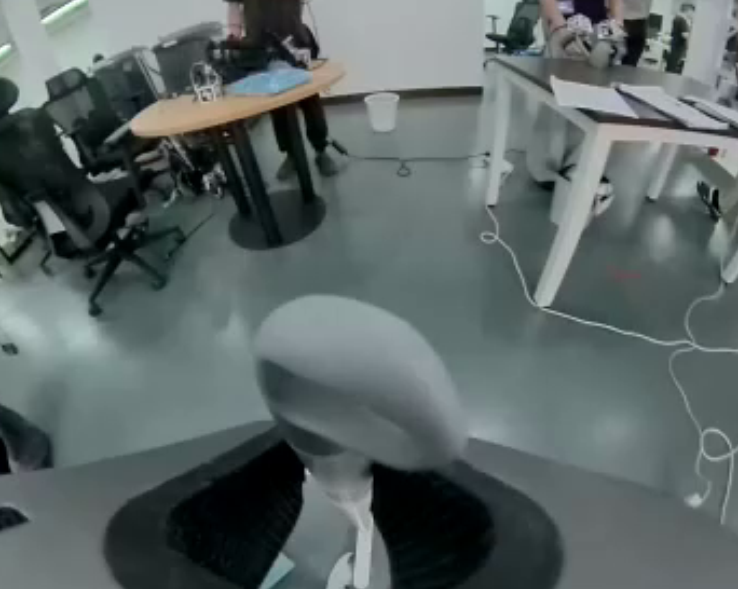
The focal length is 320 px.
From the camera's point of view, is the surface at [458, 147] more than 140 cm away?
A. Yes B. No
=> A. Yes
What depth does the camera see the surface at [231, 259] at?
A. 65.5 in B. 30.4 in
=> A. 65.5 in
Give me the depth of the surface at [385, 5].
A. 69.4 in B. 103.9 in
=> B. 103.9 in
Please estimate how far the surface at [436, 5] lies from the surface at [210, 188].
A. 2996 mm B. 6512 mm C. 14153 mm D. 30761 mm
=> A. 2996 mm
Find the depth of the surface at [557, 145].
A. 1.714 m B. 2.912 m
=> A. 1.714 m
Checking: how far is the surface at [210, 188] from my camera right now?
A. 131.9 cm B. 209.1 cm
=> B. 209.1 cm
